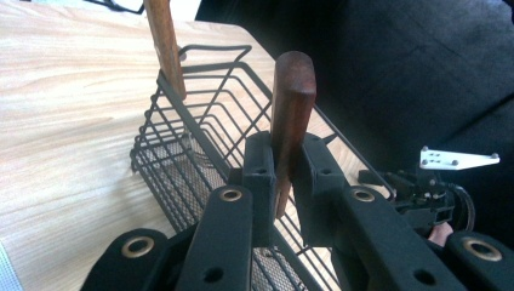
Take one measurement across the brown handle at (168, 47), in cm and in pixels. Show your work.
True size ≈ 1.2 cm
Opposite edges: (157, 51), (176, 46)
Apparent size = √((176 - 157)² + (51 - 46)²) = 20 px
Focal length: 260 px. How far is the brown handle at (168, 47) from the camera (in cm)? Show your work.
Distance from the camera = focal length × true size / apparent size = 260 × 1.2 / 20 = 15.6 cm
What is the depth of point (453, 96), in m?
1.010
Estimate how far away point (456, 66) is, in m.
0.997
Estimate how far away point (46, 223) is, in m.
0.191
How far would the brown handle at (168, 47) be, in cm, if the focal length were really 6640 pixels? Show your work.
Distance from the camera = focal length × true size / apparent size = 6640 × 1.2 / 20 = 398.4 cm
